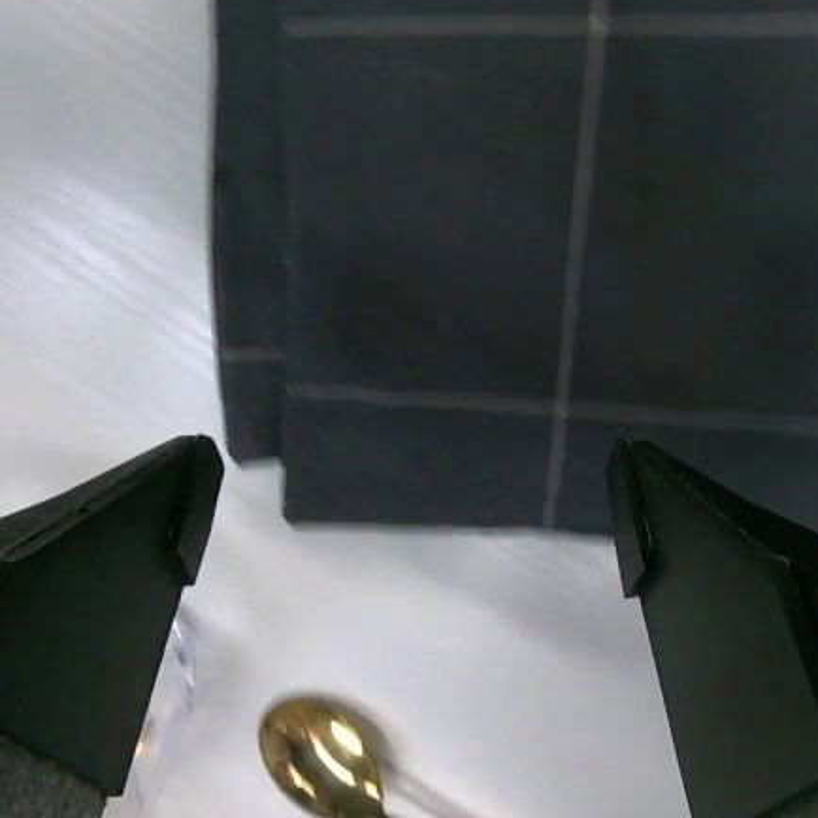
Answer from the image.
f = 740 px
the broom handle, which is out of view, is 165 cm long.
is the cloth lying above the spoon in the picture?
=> yes, it is
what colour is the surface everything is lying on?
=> the surface is white, with a slightly greyish look.
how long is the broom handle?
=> 165 cm
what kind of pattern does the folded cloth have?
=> it has thin, pale lines crossing each other in a big grid.
